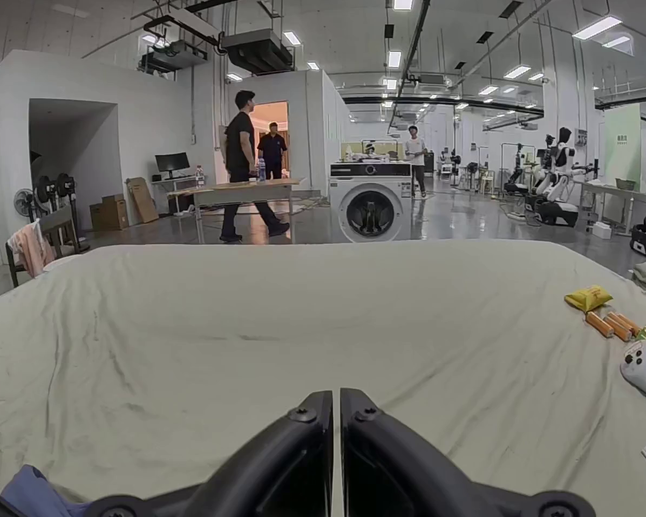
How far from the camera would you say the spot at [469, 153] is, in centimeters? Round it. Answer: 691 cm
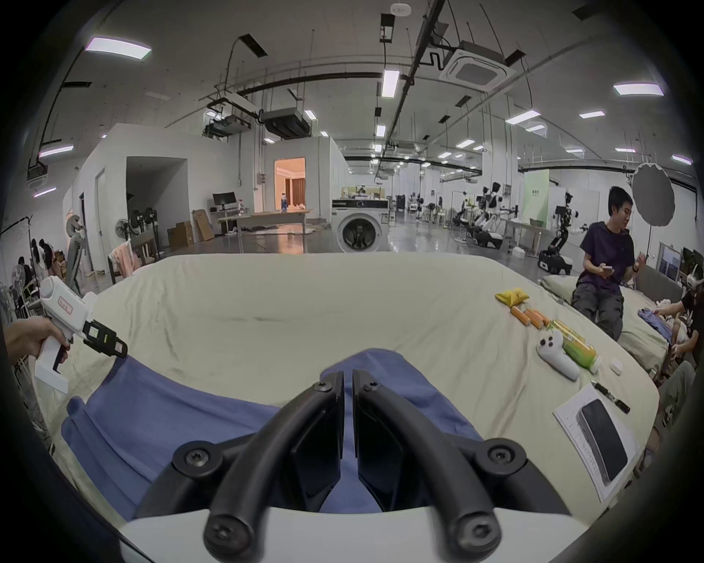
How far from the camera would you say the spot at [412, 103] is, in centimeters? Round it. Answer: 599 cm
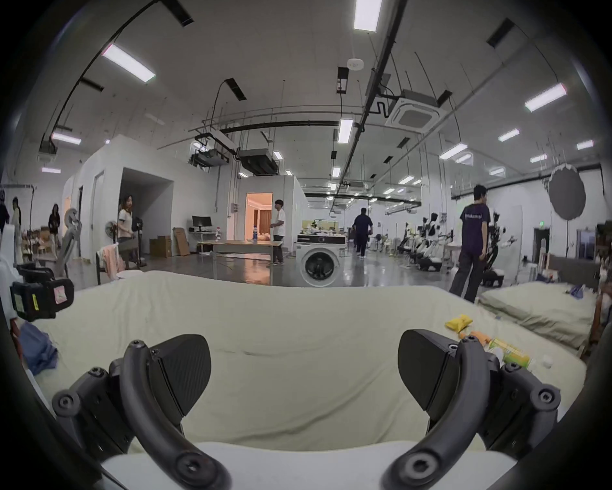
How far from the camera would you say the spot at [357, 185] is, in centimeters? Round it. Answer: 788 cm
